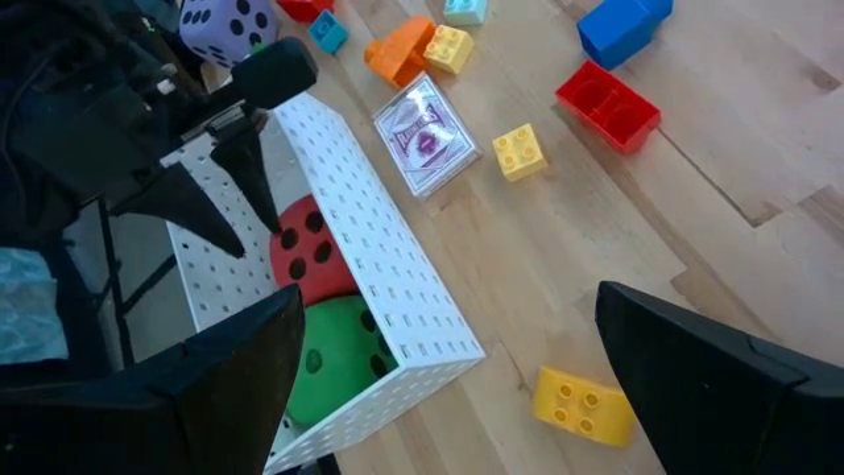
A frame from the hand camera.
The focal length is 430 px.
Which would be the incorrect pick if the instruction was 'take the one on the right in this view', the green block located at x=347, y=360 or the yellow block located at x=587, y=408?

The green block

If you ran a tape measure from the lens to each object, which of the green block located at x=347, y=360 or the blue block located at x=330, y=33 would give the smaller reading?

The green block

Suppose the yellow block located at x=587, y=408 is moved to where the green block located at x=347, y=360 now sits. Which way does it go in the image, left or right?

Left

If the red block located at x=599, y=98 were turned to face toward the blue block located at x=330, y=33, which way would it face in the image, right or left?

Left

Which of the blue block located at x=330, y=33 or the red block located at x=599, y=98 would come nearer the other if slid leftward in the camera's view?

The red block

